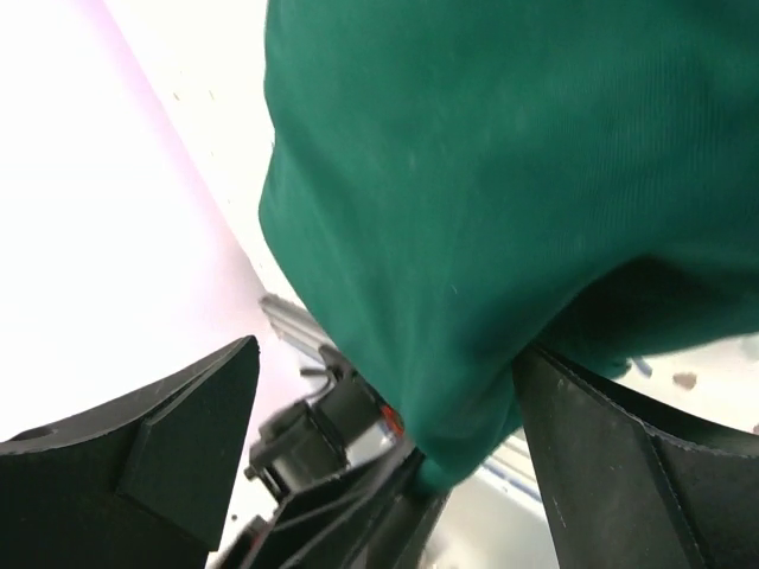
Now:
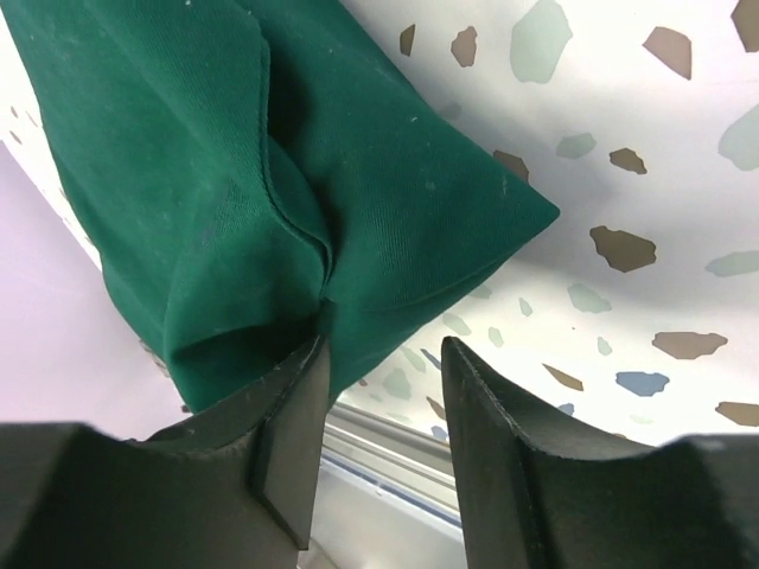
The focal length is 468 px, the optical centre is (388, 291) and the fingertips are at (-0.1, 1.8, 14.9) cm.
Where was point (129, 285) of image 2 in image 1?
[330, 229]
